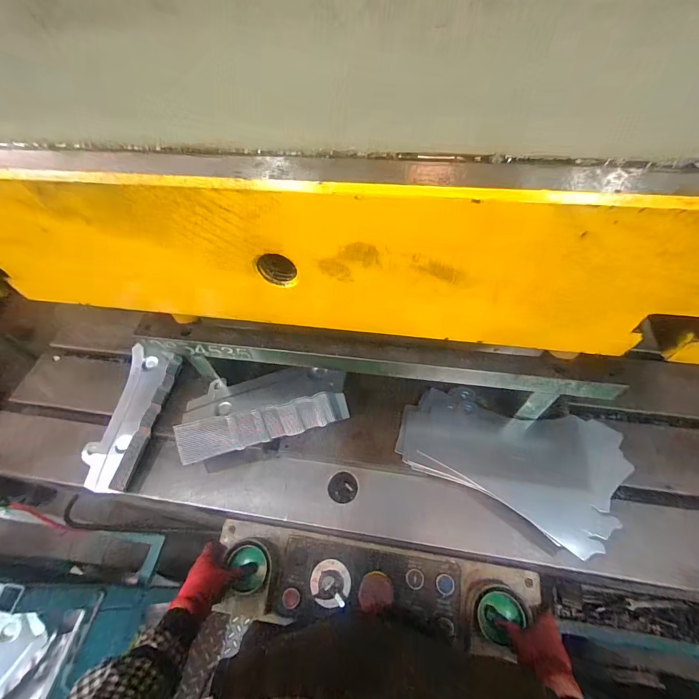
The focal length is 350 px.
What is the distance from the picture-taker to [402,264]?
171 mm

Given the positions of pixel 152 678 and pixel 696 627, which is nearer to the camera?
pixel 152 678

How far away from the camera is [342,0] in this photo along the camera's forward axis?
114mm

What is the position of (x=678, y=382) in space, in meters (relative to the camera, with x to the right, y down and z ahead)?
(0.654, 0.066, 0.694)

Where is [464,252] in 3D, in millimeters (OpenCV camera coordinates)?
(52, -44, 158)

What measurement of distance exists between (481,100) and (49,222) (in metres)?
0.220

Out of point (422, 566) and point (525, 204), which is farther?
point (422, 566)

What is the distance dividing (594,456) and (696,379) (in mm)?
332

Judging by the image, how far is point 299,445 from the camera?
63.3cm

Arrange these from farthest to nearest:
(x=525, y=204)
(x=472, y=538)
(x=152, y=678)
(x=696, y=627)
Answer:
(x=696, y=627), (x=472, y=538), (x=152, y=678), (x=525, y=204)

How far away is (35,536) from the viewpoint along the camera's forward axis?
158.3 centimetres

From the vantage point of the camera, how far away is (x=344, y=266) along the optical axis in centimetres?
17.8

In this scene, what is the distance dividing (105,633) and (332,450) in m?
0.786

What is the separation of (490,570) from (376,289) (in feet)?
2.029

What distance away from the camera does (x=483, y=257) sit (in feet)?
0.521

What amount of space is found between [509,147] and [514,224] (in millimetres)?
32

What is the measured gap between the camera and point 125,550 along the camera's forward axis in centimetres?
148.6

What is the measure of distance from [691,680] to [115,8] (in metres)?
1.870

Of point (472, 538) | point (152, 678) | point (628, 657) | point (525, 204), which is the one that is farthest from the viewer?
point (628, 657)

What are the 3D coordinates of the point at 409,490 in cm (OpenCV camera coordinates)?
(10.3, 24.1, 59.6)

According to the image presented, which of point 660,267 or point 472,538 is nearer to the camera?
point 660,267

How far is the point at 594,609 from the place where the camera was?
73.9 cm

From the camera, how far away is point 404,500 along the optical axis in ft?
1.955
